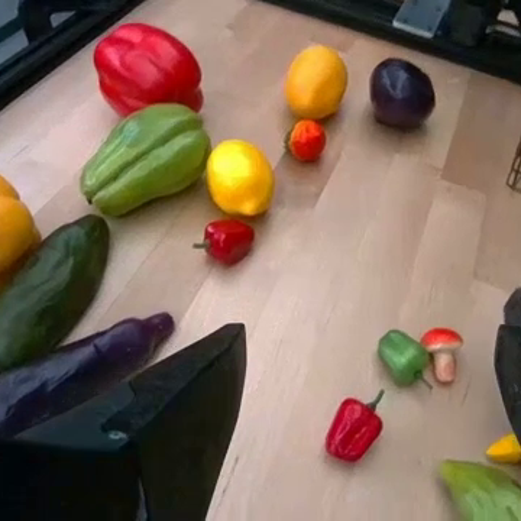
I need to center on the green pepper @ (145, 165). Shift left or right? -> Left
What left-right and up-down translation of the end effector aligns it with the yellow fruit @ (316, 81), leaving depth alone? -> Left 3 centimetres; up 7 centimetres
How far is the yellow fruit @ (316, 81) from where the picture was taken? -> 43 centimetres
